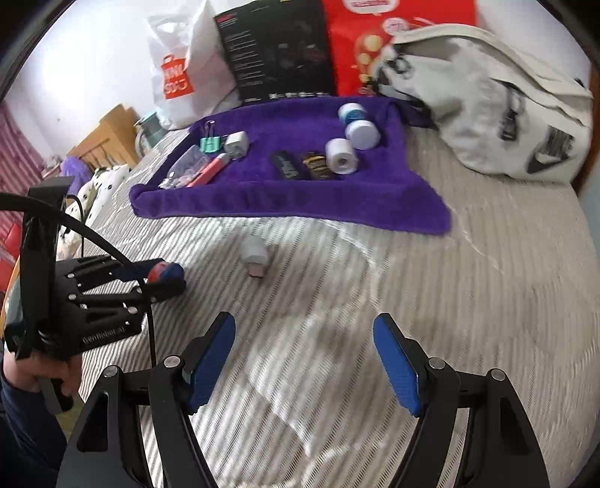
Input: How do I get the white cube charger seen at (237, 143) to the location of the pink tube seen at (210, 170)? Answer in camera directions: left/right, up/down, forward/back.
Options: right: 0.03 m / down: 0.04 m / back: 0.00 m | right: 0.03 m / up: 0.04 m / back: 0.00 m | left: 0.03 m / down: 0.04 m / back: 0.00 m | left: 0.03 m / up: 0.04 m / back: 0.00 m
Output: left: 0.03 m / down: 0.04 m / back: 0.00 m
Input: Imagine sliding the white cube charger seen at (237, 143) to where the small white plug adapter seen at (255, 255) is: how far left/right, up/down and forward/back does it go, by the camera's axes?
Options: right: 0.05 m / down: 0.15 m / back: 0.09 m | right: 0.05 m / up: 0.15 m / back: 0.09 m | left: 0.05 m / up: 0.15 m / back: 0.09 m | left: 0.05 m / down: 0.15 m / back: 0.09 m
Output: right: 0.05 m / down: 0.15 m / back: 0.09 m
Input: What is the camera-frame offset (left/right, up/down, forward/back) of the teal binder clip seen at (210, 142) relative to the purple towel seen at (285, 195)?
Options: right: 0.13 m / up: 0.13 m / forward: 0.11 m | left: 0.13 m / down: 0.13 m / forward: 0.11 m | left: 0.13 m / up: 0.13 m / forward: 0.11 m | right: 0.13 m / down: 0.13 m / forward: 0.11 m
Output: left: 0.13 m / up: 0.13 m / forward: 0.11 m
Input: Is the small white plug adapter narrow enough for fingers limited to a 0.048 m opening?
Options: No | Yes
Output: Yes
